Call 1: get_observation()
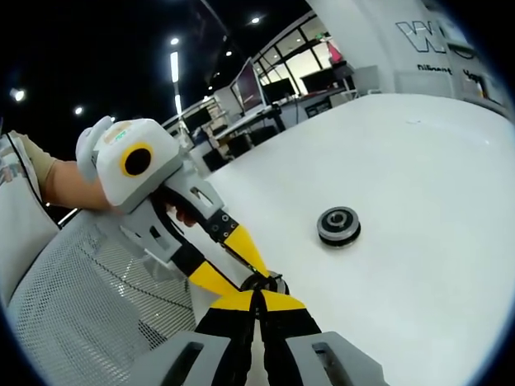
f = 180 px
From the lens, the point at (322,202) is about 8.3 inches away.
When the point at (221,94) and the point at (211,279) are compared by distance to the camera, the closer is the point at (211,279).
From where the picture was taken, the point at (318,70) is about 99.6 inches away.
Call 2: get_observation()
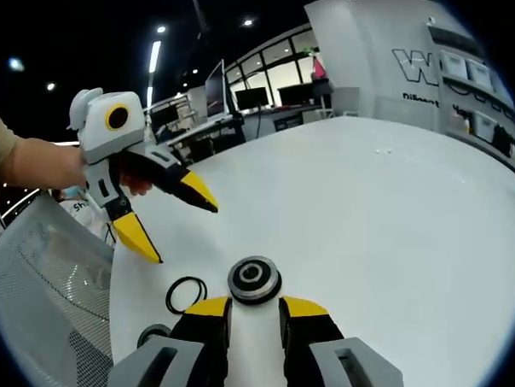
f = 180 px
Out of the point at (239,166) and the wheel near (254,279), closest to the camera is the wheel near (254,279).
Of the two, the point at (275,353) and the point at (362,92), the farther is the point at (362,92).
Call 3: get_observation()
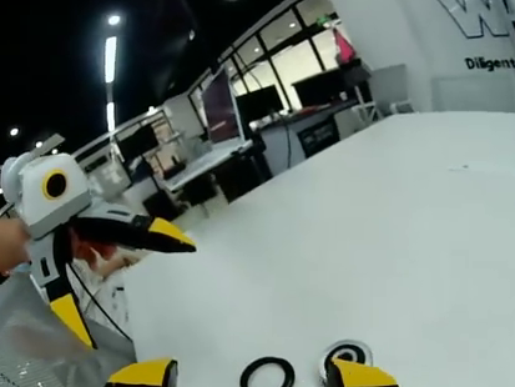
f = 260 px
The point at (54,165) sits 7.4 inches from the camera.
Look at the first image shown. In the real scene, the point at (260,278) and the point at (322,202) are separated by 4.9 inches, point to point.
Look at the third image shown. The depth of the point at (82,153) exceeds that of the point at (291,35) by 34.7 inches.
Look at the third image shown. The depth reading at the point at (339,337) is 7.7 inches.
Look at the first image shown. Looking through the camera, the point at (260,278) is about 5.3 inches away.
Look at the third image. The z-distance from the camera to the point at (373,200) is 15.9 inches.
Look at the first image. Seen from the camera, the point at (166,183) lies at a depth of 5.8 inches.
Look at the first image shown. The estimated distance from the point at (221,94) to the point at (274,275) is 190.5 inches.
